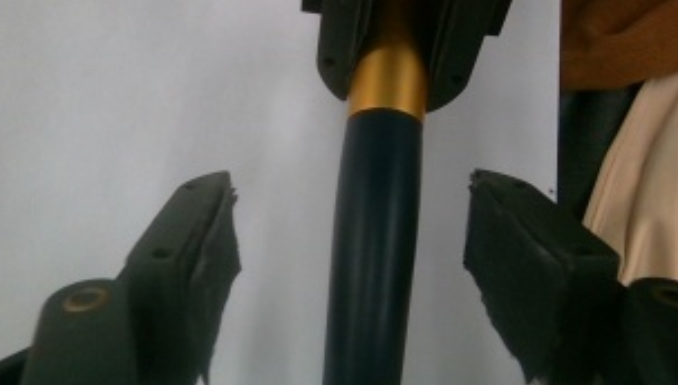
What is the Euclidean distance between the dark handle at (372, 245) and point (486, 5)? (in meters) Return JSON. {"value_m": 0.052}
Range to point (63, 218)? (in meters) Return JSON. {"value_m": 0.151}
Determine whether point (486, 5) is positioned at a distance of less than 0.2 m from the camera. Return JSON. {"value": true}
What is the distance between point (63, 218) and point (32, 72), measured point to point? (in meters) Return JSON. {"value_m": 0.053}
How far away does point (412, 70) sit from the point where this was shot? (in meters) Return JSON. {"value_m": 0.102}
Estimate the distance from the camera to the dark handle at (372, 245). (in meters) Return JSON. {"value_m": 0.092}
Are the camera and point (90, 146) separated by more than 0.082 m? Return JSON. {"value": true}
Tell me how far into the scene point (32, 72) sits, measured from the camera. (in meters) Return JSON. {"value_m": 0.159}
